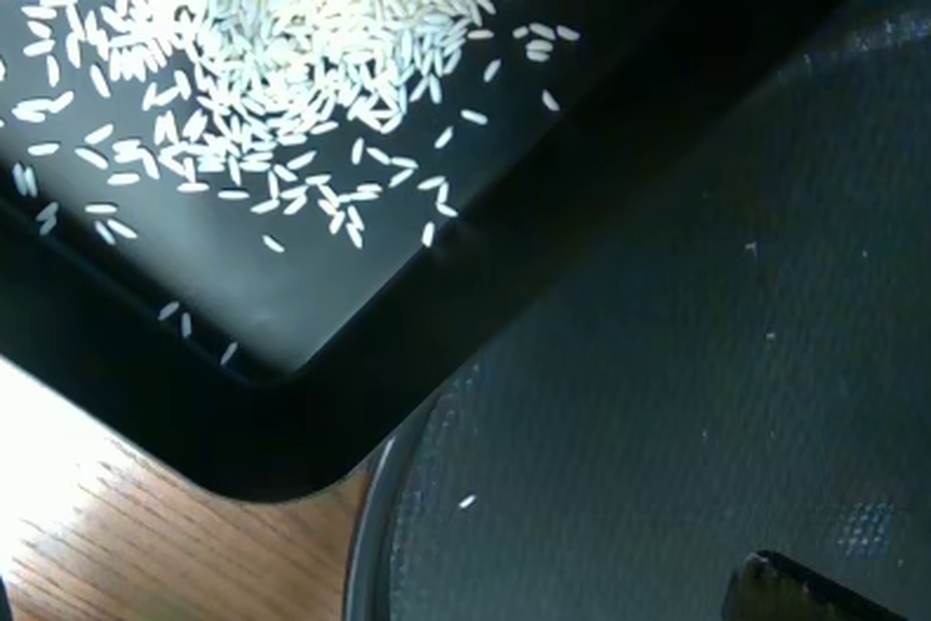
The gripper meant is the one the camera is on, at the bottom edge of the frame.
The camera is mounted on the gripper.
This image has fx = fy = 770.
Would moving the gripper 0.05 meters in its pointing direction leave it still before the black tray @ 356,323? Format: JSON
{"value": true}

